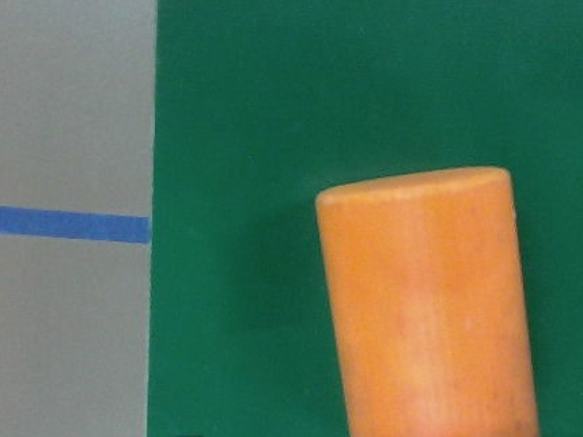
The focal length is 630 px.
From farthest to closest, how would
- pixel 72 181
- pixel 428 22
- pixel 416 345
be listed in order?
pixel 72 181 → pixel 428 22 → pixel 416 345

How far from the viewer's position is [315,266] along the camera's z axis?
6.56 inches

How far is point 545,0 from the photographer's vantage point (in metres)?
0.15

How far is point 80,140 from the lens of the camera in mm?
238

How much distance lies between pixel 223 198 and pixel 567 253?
92 mm

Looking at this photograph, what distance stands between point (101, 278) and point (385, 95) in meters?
0.14

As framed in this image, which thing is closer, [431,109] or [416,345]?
[416,345]

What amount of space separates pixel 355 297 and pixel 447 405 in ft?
0.10

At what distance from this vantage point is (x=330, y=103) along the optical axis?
0.529 feet

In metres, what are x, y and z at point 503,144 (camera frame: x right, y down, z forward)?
(0.055, -0.019, 0.160)

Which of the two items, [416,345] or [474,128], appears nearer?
[416,345]

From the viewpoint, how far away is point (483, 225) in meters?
0.13

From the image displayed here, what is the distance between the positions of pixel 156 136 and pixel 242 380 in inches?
2.68

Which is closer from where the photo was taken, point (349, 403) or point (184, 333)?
point (349, 403)

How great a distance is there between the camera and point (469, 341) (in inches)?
5.08

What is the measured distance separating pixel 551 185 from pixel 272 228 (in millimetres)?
74

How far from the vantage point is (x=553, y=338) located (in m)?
0.17

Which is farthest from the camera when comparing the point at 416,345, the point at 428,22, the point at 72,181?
the point at 72,181

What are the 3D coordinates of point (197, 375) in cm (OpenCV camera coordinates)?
(-2.5, 4.2, 17.2)

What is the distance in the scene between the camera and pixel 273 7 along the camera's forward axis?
0.521 ft

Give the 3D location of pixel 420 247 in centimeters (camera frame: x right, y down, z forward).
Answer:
(2.6, 0.6, 12.7)

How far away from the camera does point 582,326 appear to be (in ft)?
0.54

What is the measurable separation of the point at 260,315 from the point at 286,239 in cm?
2.2
